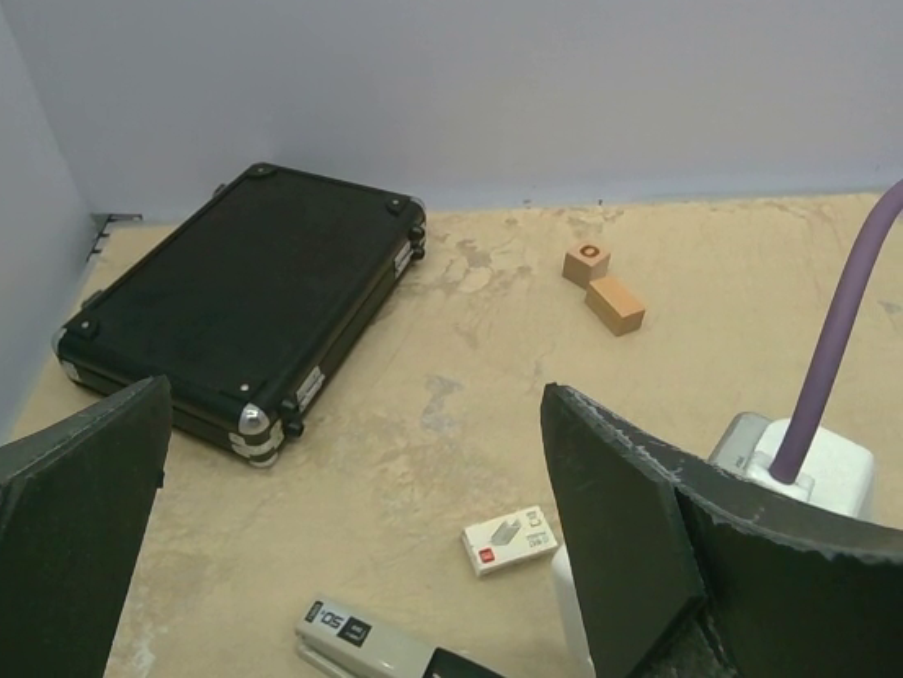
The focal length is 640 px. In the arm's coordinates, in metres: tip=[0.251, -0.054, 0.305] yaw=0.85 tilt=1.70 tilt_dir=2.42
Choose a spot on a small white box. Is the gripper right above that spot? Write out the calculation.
Small white box: at (516, 538)
Going straight down, the gripper lands: below the picture
Offset right in the picture ≈ 0.075 m
Offset up in the picture ≈ 0.109 m
Picture right, in the arm's axes = (cos(yaw), sin(yaw)) = (cos(0.85), sin(0.85)) = (0.660, 0.751)
Picture up, in the arm's axes = (-sin(yaw), cos(yaw)) = (-0.751, 0.660)
Move = offset right × picture right + offset up × picture up = 0.075 × (0.660, 0.751) + 0.109 × (-0.751, 0.660) = (-0.032, 0.128) m
Target = tip + move = (0.251, -0.054) + (-0.032, 0.128) = (0.219, 0.074) m
Distance to move = √((-0.032)² + 0.128²) = 0.132 m
Lined up (within 0.02 m)? 0.132 ≥ 0.02, so no
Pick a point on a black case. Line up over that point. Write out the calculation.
Black case: at (252, 303)
Going straight down, the gripper lands: below the picture
Offset right in the picture ≈ -0.115 m
Offset up in the picture ≈ 0.290 m
Picture right, in the arm's axes = (cos(yaw), sin(yaw)) = (cos(0.85), sin(0.85)) = (0.660, 0.751)
Picture up, in the arm's axes = (-sin(yaw), cos(yaw)) = (-0.751, 0.660)
Move = offset right × picture right + offset up × picture up = -0.115 × (0.660, 0.751) + 0.290 × (-0.751, 0.660) = (-0.294, 0.105) m
Target = tip + move = (0.251, -0.054) + (-0.294, 0.105) = (-0.043, 0.051) m
Distance to move = √((-0.294)² + 0.105²) = 0.312 m
Lined up before moving (within 0.02 m)? 0.312 ≥ 0.02, so no
